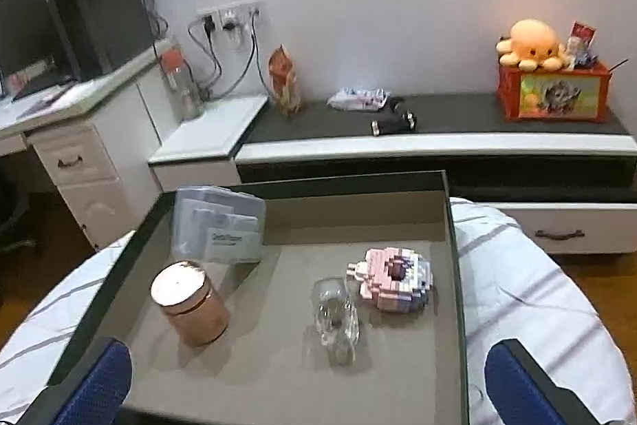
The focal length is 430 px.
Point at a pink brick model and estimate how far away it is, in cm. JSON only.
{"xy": [395, 277], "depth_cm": 31.5}
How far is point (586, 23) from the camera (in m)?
1.024
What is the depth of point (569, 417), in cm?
6.8
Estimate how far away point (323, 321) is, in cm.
29.4
